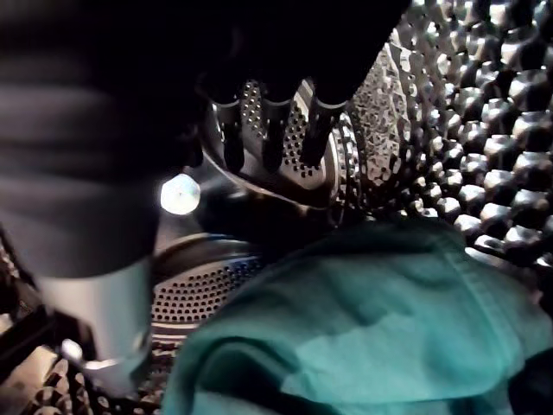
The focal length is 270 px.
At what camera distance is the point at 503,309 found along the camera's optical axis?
0.347ft

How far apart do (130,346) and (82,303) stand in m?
0.03

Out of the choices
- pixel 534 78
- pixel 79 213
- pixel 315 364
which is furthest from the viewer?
pixel 534 78

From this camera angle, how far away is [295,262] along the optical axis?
133 mm

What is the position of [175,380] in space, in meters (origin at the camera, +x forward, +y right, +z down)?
(0.114, -0.040, 0.067)

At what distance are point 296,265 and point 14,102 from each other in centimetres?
10.8

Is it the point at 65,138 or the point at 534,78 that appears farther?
the point at 534,78

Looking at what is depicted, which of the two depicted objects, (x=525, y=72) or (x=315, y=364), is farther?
(x=525, y=72)

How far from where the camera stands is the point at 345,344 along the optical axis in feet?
0.33

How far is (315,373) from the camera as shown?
3.89 inches

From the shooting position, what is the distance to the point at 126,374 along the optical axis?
10.0 cm

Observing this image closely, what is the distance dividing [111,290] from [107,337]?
2.0 centimetres

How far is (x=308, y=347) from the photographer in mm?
99

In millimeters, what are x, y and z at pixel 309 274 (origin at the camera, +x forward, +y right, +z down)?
(119, 17, 23)

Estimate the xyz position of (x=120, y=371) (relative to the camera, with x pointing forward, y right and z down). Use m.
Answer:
(0.098, -0.054, 0.054)

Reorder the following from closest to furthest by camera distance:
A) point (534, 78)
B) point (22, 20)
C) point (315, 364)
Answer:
1. point (22, 20)
2. point (315, 364)
3. point (534, 78)

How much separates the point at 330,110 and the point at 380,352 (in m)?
0.10

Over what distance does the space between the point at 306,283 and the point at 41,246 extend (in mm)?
89

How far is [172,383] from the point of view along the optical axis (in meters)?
0.12

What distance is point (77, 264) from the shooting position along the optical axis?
7.1cm

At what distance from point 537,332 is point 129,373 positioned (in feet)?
0.52

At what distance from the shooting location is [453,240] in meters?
0.13
